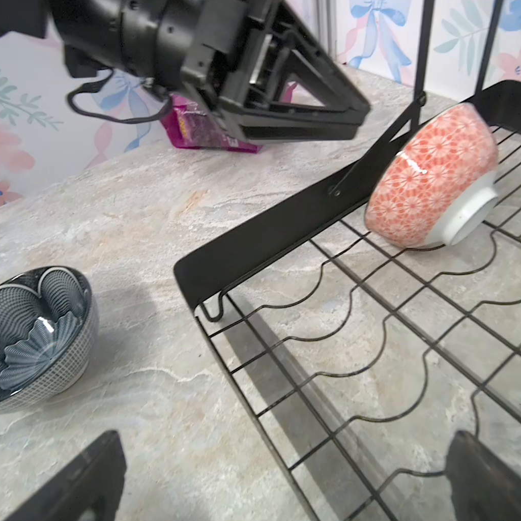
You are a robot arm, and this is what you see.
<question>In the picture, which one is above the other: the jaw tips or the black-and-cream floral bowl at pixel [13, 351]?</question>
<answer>The black-and-cream floral bowl at pixel [13, 351].</answer>
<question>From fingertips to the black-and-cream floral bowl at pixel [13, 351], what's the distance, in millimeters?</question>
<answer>314mm.</answer>
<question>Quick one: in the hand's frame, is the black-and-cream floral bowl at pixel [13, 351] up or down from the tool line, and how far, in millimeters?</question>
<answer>Down 114mm.</answer>
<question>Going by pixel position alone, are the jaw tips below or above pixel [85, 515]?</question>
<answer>Above.</answer>
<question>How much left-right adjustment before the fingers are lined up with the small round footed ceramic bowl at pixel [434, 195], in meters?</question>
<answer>Right 0.103m.</answer>
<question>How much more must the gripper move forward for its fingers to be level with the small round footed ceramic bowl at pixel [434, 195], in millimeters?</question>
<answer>177mm.</answer>
